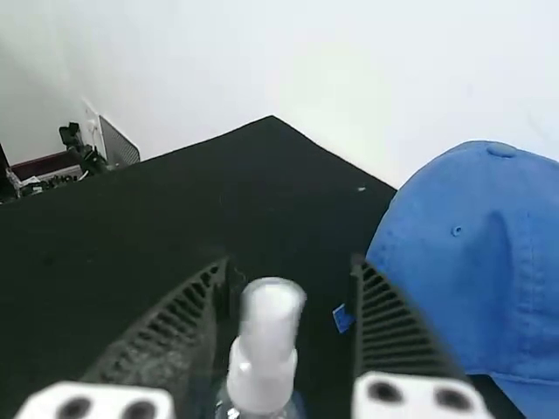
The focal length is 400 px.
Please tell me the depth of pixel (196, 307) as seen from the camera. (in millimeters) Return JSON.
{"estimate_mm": 103}

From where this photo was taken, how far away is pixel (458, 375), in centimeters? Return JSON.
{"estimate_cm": 8.3}

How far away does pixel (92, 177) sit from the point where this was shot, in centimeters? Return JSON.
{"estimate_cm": 38.8}

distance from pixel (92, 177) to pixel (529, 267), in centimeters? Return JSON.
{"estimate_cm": 36.3}

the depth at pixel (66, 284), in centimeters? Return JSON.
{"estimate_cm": 28.8}

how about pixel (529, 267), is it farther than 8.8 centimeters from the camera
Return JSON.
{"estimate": true}

